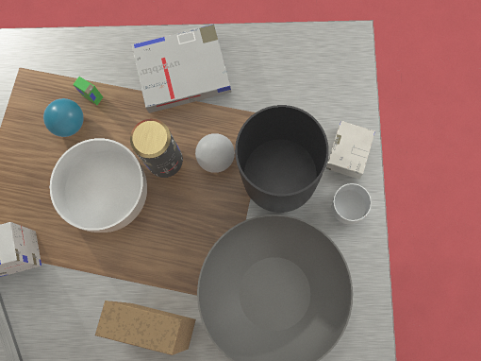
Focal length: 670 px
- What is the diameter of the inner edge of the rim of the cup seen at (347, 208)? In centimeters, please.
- 5.0 cm
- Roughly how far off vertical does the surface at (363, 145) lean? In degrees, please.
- 90 degrees
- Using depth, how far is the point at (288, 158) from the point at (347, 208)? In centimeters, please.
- 11.3 cm
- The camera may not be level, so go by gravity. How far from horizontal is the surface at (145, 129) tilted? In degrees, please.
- 0 degrees
